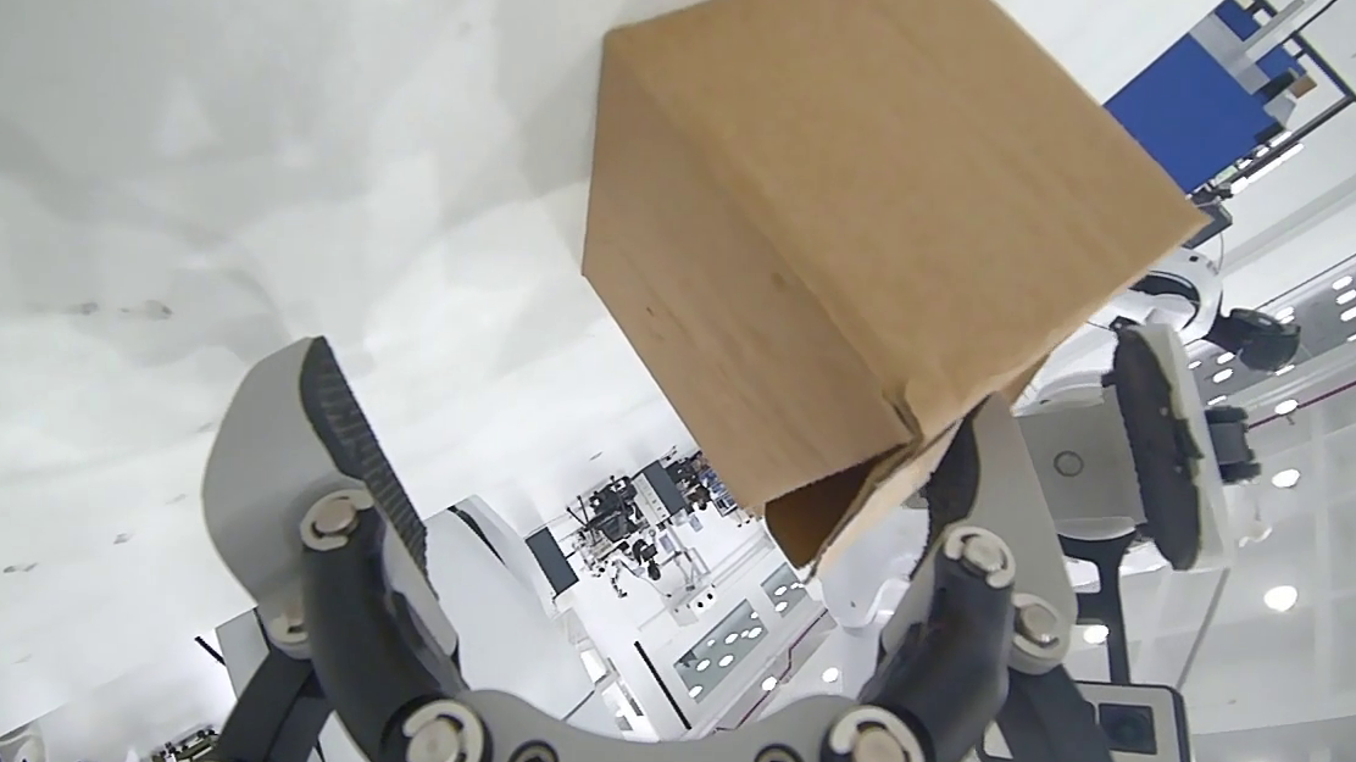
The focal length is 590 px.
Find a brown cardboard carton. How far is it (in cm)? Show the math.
Location: (854, 205)
Opposite edges: (658, 18), (999, 389)
Size in pixels = √((999 - 658)² + (389 - 18)²) = 504 px
Actual size ≈ 7.9 cm
Distance from the camera = focal length × actual size / size in pixels = 590 × 7.9 / 504 = 9.2 cm
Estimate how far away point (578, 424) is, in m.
0.328
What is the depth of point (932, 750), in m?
0.061
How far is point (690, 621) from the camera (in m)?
6.840
